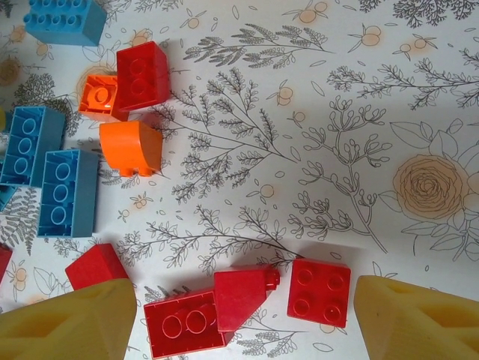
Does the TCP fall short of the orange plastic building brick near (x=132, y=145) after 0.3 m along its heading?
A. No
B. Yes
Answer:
A
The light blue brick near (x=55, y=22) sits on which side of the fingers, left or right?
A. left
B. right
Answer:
A
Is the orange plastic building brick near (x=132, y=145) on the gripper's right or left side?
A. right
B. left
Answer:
B
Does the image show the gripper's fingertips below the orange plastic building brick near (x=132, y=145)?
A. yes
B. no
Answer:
A
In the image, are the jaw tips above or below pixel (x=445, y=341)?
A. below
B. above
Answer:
B
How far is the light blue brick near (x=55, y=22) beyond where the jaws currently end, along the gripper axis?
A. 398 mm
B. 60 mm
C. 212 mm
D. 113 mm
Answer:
C
